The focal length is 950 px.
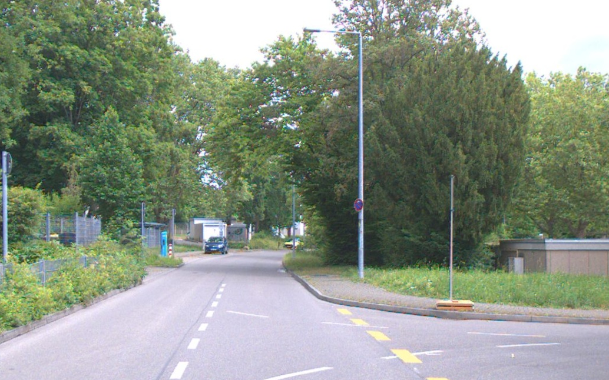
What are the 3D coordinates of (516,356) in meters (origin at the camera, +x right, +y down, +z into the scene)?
(3.06, 2.29, 13.73)

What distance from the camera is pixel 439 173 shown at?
35238mm

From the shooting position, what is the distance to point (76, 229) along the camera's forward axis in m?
47.6

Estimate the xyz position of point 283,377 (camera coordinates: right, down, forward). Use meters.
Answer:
(-0.24, 2.05, 10.81)

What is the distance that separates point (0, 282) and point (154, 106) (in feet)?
208

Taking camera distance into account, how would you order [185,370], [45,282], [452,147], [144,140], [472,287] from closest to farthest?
[185,370], [45,282], [472,287], [452,147], [144,140]

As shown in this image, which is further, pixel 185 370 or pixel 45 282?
pixel 45 282

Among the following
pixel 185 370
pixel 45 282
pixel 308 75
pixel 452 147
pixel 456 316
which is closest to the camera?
pixel 185 370

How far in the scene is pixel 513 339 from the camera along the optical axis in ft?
54.3

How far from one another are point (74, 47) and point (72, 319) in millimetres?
52586

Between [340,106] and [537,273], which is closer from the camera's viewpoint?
[537,273]

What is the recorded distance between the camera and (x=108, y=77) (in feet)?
227

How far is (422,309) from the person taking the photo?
73.3 feet

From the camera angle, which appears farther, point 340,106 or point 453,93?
point 340,106

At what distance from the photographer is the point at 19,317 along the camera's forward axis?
14.7 metres

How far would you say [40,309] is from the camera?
53.4 feet

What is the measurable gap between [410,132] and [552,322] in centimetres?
1558

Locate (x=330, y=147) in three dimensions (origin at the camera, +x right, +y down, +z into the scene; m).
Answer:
(1.35, -2.09, 50.02)

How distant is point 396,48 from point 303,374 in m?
29.0

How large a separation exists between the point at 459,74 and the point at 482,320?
16.5m

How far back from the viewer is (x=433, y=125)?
114 ft

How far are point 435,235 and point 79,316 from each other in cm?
1889

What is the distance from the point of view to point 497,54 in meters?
36.3
